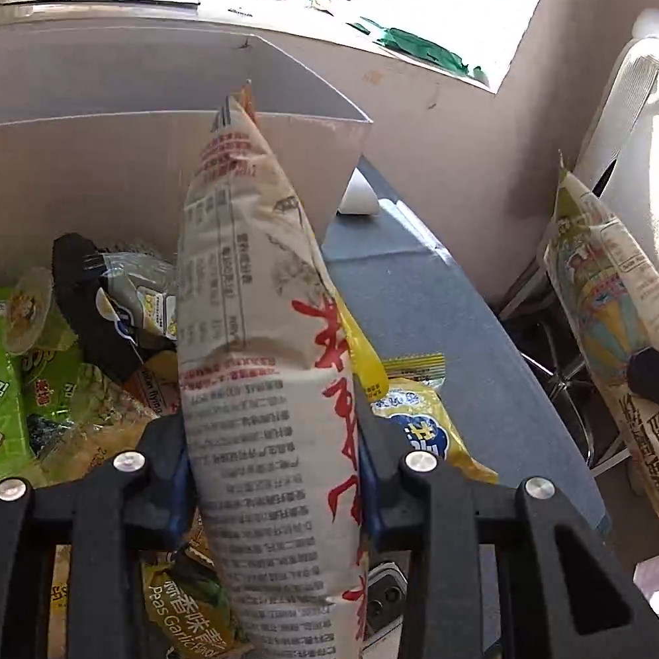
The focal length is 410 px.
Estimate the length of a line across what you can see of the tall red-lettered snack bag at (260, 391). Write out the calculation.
Actual size ≈ 3.9 cm
Edges: (181, 397), (354, 385)
Apparent size = √((354 - 181)² + (397 - 385)²) = 173 px
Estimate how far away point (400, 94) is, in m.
0.544
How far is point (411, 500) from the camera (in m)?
0.069
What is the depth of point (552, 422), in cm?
26.9
